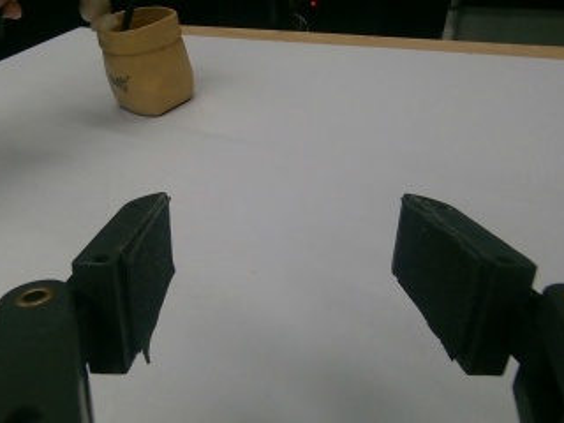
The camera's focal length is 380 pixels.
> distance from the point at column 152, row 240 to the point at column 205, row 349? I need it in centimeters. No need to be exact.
Approximately 10 centimeters
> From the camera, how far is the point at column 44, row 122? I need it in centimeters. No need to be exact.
Approximately 36 centimeters
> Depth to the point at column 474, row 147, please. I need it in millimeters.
Approximately 267 millimeters
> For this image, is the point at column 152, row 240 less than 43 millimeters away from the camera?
Nope
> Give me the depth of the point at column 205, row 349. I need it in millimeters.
Approximately 170 millimeters
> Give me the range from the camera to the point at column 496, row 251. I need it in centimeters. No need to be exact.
Approximately 8 centimeters
